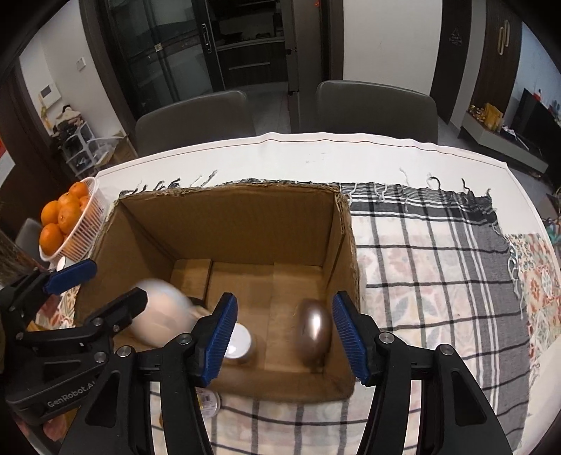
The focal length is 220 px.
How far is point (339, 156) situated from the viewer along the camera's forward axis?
1.363ft

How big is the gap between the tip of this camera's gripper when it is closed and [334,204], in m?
0.08

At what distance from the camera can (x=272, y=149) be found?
0.45 m

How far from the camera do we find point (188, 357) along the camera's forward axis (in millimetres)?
68

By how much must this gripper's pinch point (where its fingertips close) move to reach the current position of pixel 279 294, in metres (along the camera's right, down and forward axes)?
(-0.006, 0.029, 0.133)

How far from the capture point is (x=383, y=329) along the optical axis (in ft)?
0.77

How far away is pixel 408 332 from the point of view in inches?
8.97

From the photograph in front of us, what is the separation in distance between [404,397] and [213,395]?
0.758 feet

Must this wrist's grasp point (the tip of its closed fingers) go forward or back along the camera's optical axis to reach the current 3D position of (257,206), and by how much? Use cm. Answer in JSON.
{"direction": "forward", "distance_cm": 5.3}

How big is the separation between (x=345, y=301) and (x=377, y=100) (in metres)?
0.56

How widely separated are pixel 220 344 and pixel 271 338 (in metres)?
0.17

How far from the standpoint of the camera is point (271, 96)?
2301mm

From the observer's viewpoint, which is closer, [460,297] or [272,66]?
[460,297]

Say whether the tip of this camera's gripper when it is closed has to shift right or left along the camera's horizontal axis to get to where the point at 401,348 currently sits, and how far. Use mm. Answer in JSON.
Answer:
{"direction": "right", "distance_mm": 44}

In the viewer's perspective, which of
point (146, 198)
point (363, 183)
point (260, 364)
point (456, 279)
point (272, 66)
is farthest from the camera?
point (272, 66)

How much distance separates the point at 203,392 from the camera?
195mm

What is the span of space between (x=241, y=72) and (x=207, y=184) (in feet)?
10.05

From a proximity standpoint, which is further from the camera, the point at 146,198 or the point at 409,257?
the point at 409,257

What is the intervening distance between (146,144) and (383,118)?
2.211 feet

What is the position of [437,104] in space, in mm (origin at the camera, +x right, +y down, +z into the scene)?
(2110, -1885, 1943)

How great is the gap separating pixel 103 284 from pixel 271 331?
0.20m

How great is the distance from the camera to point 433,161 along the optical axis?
401 mm

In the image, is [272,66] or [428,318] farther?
[272,66]

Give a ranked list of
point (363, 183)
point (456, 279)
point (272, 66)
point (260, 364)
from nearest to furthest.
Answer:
point (260, 364) → point (456, 279) → point (363, 183) → point (272, 66)

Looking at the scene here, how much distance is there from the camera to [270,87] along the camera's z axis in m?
2.51

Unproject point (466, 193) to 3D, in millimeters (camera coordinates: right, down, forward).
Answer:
(400, -104, 339)

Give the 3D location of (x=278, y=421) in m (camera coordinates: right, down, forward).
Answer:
(-0.007, 0.212, 0.187)
